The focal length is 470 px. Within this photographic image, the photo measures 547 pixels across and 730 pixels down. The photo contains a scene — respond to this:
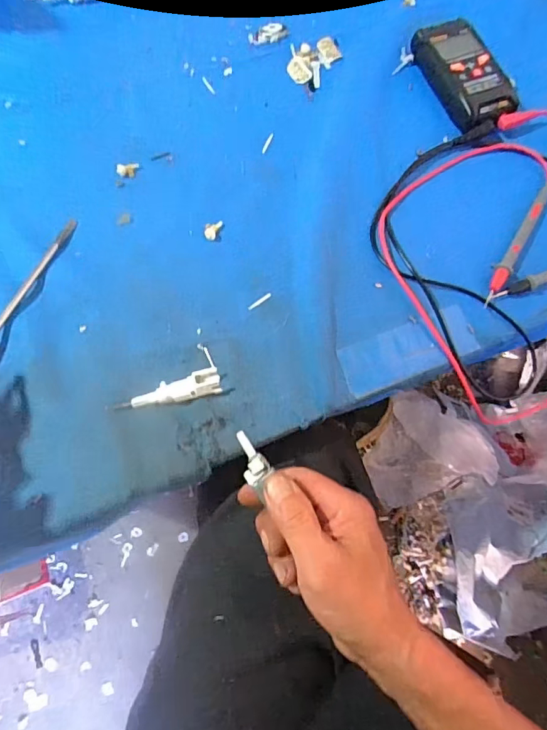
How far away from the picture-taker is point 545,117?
0.434 meters

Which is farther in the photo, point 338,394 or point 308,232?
point 308,232

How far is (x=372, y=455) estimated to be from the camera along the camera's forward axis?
0.959 meters

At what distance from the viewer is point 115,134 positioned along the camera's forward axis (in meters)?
0.427

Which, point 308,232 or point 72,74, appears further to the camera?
point 72,74

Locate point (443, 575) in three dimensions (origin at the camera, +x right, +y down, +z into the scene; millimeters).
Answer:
(323, 400, 898)

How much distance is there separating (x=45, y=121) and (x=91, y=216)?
111 millimetres

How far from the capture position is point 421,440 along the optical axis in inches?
36.44

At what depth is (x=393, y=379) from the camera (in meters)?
0.370

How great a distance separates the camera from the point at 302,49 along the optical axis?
0.460 metres

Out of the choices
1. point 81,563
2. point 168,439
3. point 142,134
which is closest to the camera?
point 168,439

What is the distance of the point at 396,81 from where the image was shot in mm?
458

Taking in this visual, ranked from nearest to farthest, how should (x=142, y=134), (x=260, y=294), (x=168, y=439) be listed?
(x=168, y=439)
(x=260, y=294)
(x=142, y=134)

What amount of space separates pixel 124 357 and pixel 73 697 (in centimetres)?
80.8

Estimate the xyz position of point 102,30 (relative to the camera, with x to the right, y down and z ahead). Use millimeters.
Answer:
(-166, -325, 459)

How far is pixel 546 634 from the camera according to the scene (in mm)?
888

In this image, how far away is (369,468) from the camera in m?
0.896

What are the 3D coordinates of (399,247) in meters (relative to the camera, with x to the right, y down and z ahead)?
(0.107, -0.099, 0.401)

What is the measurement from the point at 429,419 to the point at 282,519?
2.237ft

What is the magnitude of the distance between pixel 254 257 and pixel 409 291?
0.132 metres

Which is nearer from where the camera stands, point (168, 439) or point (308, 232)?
point (168, 439)

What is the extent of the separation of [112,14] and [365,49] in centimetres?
25.1

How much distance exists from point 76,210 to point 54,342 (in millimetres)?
121
